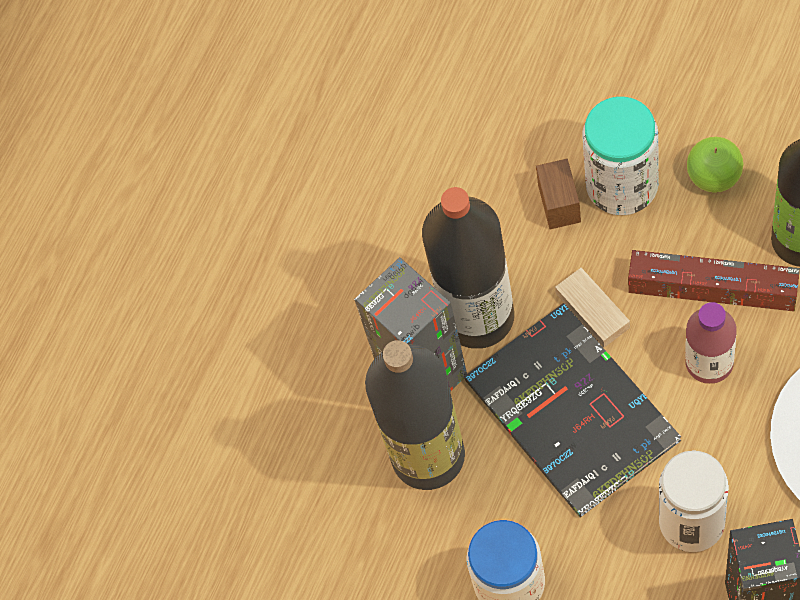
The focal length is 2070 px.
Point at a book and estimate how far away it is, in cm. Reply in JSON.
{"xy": [572, 409], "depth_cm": 242.5}
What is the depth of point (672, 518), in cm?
226.4
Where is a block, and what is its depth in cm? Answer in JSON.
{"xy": [558, 193], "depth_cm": 249.7}
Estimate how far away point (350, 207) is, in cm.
258.4
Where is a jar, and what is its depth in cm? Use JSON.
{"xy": [692, 501], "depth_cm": 222.5}
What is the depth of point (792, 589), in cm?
216.0
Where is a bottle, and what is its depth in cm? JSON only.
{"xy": [470, 267], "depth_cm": 227.8}
